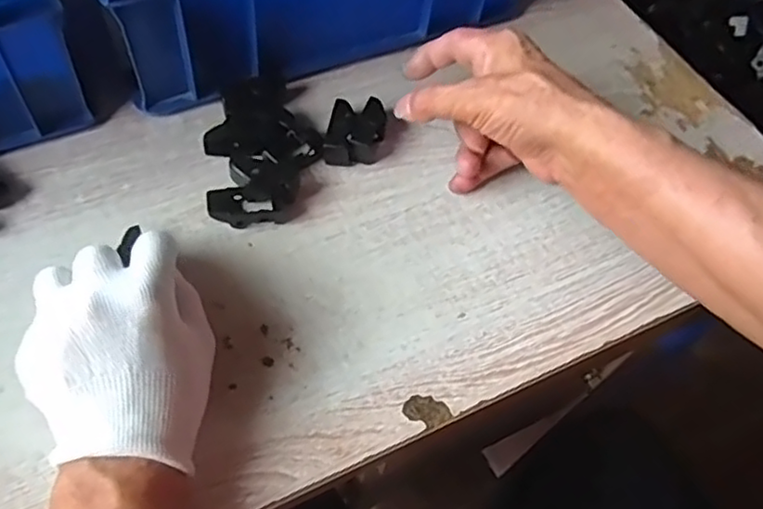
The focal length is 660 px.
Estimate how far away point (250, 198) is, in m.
0.440
